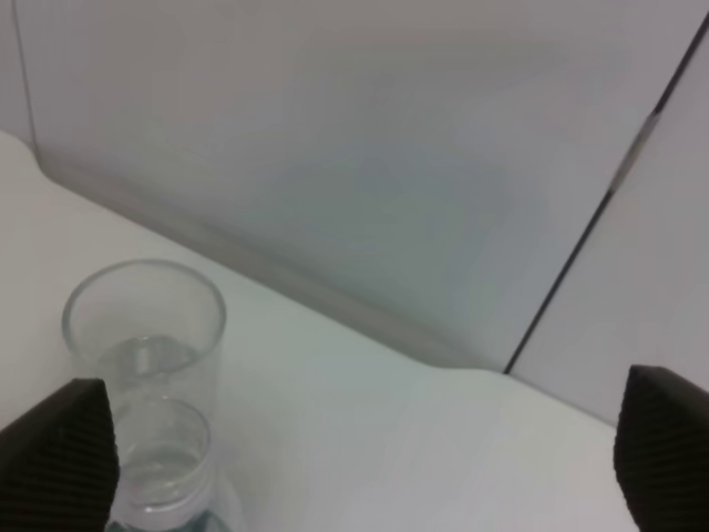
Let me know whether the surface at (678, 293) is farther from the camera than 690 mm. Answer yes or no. no
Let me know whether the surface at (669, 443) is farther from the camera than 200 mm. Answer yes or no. no
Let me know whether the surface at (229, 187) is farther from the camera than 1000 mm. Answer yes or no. no
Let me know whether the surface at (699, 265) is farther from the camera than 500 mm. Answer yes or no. no
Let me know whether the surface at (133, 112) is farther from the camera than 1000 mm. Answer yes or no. no
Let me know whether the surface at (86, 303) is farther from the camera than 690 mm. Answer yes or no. no
